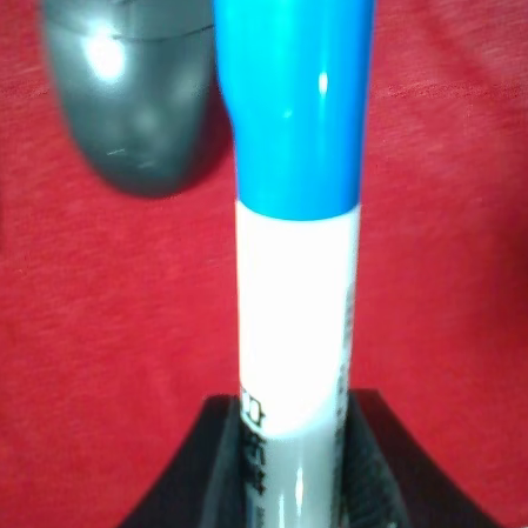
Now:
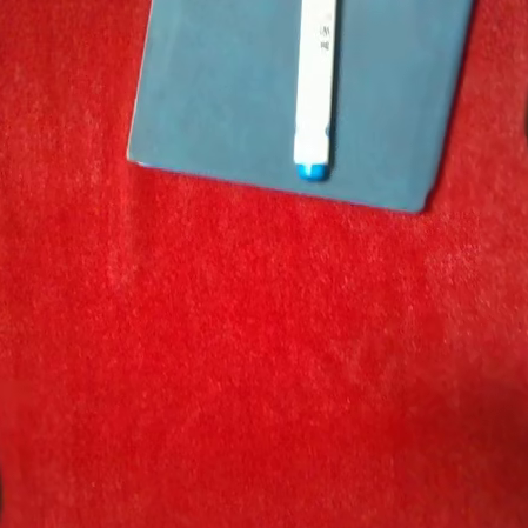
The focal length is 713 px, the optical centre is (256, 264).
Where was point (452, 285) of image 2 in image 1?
[47, 337]
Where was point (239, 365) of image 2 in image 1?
out of view
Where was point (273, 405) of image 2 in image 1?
out of view
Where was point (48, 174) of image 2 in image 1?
out of view
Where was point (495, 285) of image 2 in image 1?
[100, 332]
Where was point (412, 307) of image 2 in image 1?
[5, 367]
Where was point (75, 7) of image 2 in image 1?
out of view
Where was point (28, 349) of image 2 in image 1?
out of view
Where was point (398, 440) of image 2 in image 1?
[27, 512]
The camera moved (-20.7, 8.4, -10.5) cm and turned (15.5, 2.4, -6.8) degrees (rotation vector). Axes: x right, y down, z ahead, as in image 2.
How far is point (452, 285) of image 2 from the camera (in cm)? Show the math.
In image 1: (47, 337)
Lens distortion: small
Corrected for the turn = (47, 337) rotated by (-15.5, -2.4, 6.8) degrees = (-20, 515)
Parallax in x = -20 - 452 = -472 px
Pixels from centre = -20 - 256 = -276 px
Depth = (focal length * move right - pixels from centre * move ahead) / parallax = (713 * (-20.7) - (-276) * (-10.5)) / (-472) = (-14759.1 - 2898) / (-472) = -17657.1 / (-472) = 37.4 cm
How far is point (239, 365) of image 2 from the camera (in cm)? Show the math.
In image 1: out of view, so can't triangulate
Estimated depth ≈ 38.6 cm
